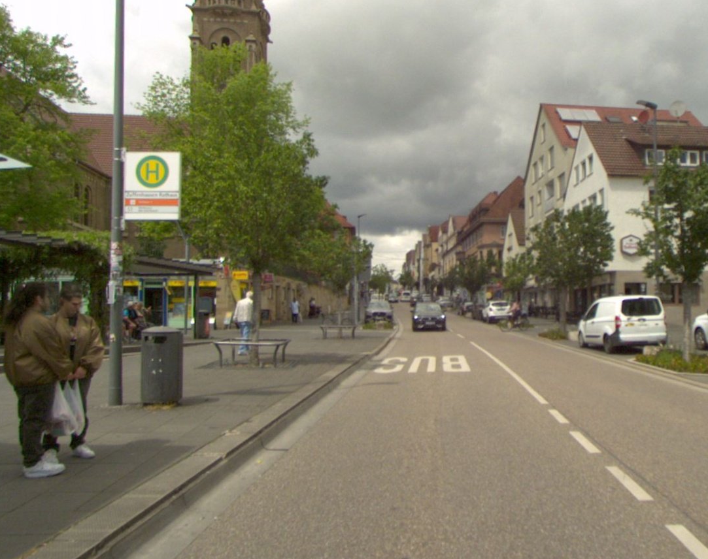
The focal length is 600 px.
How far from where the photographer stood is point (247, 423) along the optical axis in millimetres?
7870

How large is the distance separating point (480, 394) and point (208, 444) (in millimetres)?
5040

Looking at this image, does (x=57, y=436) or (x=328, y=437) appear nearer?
(x=57, y=436)

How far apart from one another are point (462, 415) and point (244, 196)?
6.86 meters

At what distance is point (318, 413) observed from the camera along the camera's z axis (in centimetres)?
933

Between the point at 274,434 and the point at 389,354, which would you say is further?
the point at 389,354

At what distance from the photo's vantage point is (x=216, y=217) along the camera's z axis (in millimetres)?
13901

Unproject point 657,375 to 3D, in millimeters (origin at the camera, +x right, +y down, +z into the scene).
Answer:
(6718, 2116, 12037)

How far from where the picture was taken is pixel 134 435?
7.28 meters

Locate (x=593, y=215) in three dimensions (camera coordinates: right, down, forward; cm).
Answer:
(1035, -270, 2408)

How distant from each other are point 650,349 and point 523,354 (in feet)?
13.1

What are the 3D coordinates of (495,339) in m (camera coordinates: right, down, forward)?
(6.09, 2.53, 24.07)

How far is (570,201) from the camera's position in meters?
40.5

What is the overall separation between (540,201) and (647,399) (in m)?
43.0

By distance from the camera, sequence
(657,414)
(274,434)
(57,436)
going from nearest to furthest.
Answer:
1. (57,436)
2. (274,434)
3. (657,414)

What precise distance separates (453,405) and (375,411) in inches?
48.5

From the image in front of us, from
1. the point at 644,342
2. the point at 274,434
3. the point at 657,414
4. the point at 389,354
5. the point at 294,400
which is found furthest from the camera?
the point at 389,354

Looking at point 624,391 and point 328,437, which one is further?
point 624,391

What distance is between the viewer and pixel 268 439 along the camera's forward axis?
7072mm

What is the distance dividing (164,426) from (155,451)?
4.06ft

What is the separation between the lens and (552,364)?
1451 cm

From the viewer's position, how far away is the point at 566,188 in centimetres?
4225

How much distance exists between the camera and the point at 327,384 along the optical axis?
446 inches
